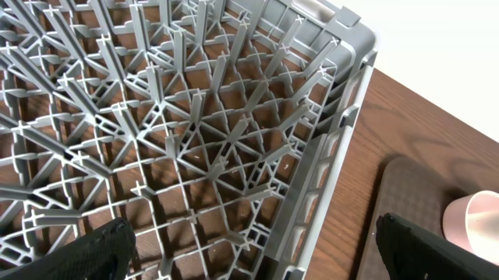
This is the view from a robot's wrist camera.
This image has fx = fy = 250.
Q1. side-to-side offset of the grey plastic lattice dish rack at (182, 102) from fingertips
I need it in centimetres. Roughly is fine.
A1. 9 cm left.

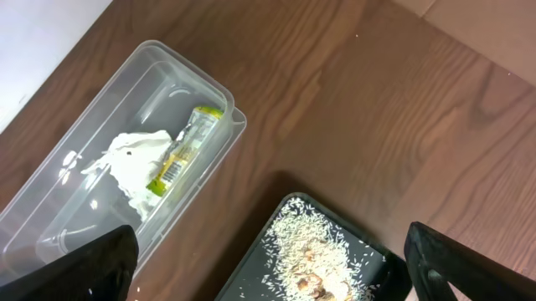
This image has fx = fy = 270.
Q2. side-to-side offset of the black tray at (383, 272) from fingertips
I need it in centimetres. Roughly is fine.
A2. 16 cm right.

